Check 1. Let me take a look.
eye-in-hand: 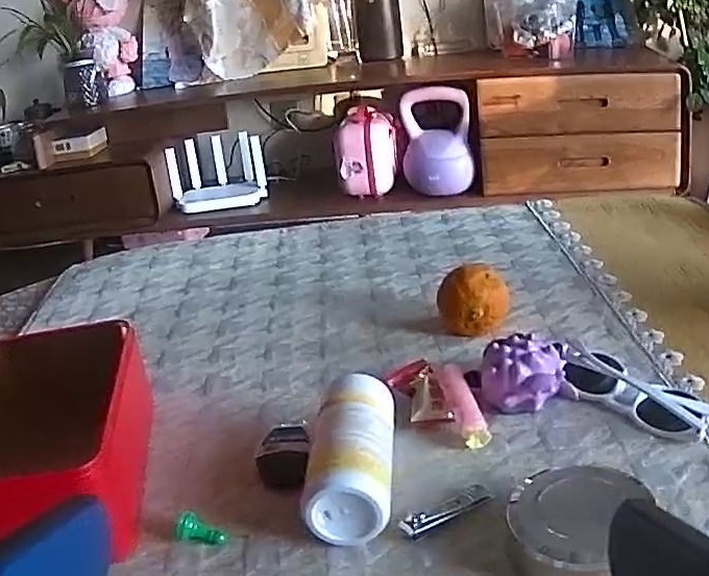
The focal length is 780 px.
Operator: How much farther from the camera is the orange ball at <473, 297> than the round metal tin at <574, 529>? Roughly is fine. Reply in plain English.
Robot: The orange ball at <473, 297> sits deeper in the scene than the round metal tin at <574, 529>, by 21 cm.
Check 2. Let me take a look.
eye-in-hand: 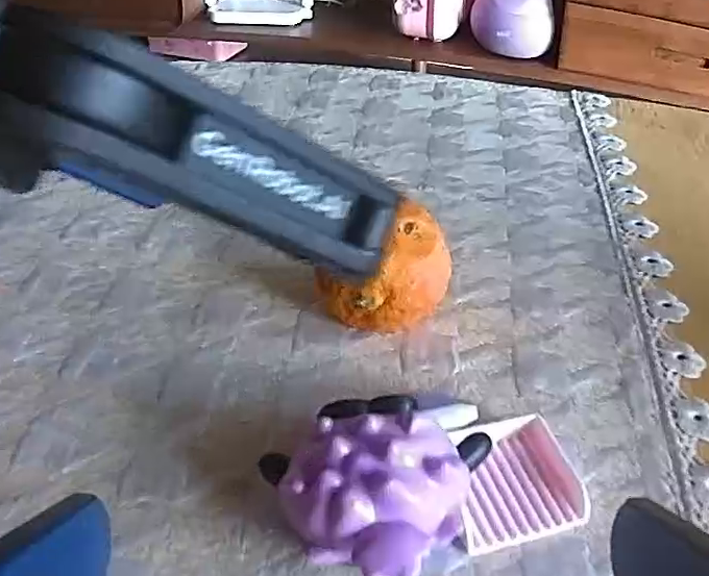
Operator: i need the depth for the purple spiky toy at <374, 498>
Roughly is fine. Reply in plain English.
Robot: The camera's distance to the purple spiky toy at <374, 498> comes out to 19 cm.
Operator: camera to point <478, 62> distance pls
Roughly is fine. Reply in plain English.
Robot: In camera coordinates, point <478, 62> has a depth of 155 cm.
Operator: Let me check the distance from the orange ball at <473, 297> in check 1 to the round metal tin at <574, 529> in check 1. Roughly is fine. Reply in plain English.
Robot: The real-world distance between the orange ball at <473, 297> in check 1 and the round metal tin at <574, 529> in check 1 is approximately 24 cm.
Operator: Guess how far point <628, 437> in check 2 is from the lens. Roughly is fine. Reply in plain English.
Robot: Looking through the camera, point <628, 437> in check 2 is about 26 cm away.
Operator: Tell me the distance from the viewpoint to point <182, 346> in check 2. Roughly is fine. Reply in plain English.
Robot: Relative to the camera, point <182, 346> in check 2 sits at a depth of 30 cm.
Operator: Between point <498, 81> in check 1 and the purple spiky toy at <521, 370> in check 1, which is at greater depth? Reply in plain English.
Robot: Between point <498, 81> in check 1 and the purple spiky toy at <521, 370> in check 1, the one lying at greater depth is point <498, 81> in check 1.
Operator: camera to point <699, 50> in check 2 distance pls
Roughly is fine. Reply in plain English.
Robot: Relative to the camera, point <699, 50> in check 2 sits at a depth of 139 cm.
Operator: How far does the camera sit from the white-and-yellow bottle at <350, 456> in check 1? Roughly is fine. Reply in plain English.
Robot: The estimated depth of the white-and-yellow bottle at <350, 456> in check 1 from the camera is 39 cm.
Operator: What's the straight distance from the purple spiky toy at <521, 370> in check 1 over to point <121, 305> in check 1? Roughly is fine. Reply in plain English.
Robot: Measured point to point, the purple spiky toy at <521, 370> in check 1 and point <121, 305> in check 1 are 41 cm apart.
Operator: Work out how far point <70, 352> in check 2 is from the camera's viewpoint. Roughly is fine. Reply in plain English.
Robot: The range from the camera to point <70, 352> in check 2 is 30 cm.
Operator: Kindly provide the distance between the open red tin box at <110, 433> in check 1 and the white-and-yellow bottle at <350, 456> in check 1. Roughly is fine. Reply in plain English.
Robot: Taking depth into account, the open red tin box at <110, 433> in check 1 and the white-and-yellow bottle at <350, 456> in check 1 are 13 cm apart.
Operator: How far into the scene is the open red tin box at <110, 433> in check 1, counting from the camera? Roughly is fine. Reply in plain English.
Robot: The open red tin box at <110, 433> in check 1 sits 40 cm from the camera.
